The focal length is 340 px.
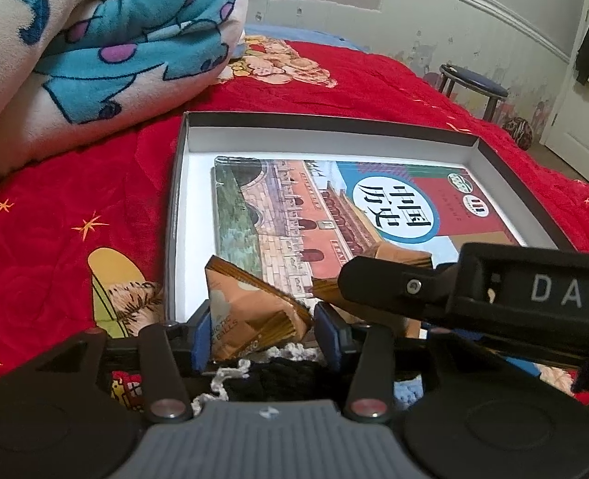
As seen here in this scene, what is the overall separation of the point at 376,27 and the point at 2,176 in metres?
1.374

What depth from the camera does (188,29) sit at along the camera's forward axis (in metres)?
0.284

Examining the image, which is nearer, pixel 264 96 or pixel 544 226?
pixel 544 226

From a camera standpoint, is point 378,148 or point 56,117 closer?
point 56,117

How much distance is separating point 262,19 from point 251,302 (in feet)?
3.802

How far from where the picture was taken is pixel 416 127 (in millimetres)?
329

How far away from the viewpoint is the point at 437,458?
45 mm

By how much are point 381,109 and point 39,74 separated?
0.398m

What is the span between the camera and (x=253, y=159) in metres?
0.282

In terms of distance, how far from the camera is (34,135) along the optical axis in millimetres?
222

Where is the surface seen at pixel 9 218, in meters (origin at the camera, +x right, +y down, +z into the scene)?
(-0.207, -0.013, 0.187)

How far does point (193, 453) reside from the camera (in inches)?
1.88

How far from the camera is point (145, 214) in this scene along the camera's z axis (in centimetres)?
22.3

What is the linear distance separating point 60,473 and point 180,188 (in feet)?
0.656

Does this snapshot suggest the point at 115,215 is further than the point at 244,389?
Yes

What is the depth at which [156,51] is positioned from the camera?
0.905 ft

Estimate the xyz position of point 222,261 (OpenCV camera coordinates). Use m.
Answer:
(-0.032, 0.010, 0.151)

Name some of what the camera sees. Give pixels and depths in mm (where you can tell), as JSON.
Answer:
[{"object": "textbook", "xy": [321, 204], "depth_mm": 259}, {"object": "shallow box", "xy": [177, 191], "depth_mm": 206}, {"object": "red bedspread", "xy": [34, 246], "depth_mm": 179}, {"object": "orange snack packet", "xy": [247, 306], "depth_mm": 133}, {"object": "cartoon blanket", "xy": [57, 38]}]
